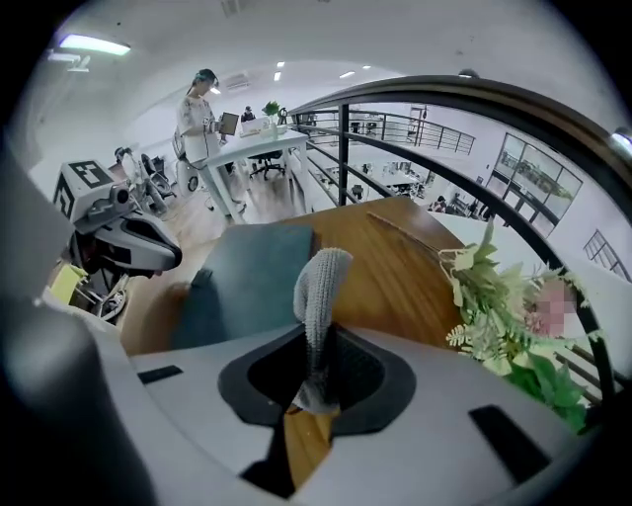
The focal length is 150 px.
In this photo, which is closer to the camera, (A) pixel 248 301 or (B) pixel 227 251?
(A) pixel 248 301

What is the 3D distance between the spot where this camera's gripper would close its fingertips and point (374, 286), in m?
0.09

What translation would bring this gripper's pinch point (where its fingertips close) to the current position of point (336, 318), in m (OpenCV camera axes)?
(0.024, 0.014, 0.034)

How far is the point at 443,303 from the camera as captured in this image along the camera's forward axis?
0.13 meters

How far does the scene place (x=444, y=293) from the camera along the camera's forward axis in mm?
141

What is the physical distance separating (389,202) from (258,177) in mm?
2776

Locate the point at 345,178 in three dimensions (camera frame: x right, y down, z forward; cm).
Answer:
(16.8, -46.6, 89.5)

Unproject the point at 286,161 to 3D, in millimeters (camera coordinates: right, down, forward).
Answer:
(-542, -1520, 2289)

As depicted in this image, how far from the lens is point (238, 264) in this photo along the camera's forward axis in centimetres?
17.3

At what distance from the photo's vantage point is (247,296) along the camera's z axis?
145 mm

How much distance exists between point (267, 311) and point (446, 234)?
0.28 meters

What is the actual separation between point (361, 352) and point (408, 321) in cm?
9.1

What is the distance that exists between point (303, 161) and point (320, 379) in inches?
51.26

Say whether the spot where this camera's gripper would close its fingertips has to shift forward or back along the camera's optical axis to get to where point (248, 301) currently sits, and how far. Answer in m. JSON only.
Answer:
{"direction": "forward", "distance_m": 0.034}

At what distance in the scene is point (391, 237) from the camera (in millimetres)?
208

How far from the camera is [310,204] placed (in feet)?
4.67

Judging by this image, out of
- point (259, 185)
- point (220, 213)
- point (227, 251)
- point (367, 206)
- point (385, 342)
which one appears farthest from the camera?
point (259, 185)

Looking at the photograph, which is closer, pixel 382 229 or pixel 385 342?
pixel 385 342

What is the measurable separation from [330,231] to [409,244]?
11.8 centimetres

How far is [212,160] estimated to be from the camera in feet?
2.76

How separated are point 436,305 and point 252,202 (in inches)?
83.14

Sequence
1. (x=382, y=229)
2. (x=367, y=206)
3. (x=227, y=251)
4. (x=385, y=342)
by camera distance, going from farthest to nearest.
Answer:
(x=367, y=206), (x=382, y=229), (x=227, y=251), (x=385, y=342)

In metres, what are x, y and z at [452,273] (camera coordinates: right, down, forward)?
(0.156, 0.026, 0.139)

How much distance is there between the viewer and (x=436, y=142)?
10.810 ft

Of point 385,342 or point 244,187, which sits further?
point 244,187

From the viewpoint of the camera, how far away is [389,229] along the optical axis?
22.0cm

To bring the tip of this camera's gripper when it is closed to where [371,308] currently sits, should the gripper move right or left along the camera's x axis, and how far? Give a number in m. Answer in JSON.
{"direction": "right", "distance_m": 0.061}
